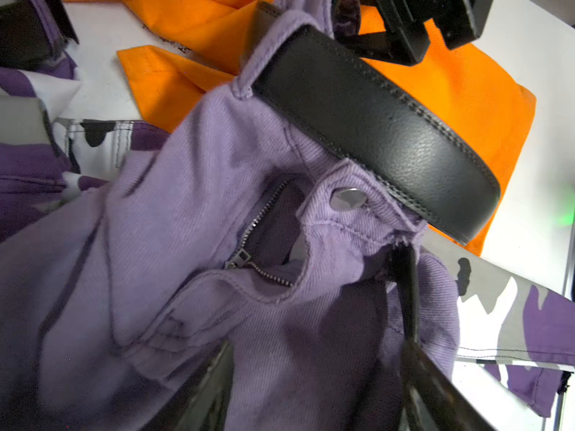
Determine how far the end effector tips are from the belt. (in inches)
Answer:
3.2
